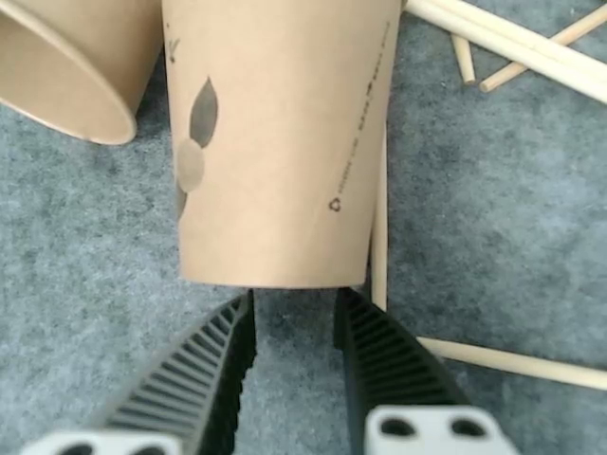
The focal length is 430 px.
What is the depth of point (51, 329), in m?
0.141
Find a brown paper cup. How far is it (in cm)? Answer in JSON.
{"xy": [279, 82], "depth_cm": 8.5}
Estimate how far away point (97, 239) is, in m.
0.142
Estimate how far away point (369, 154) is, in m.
0.095
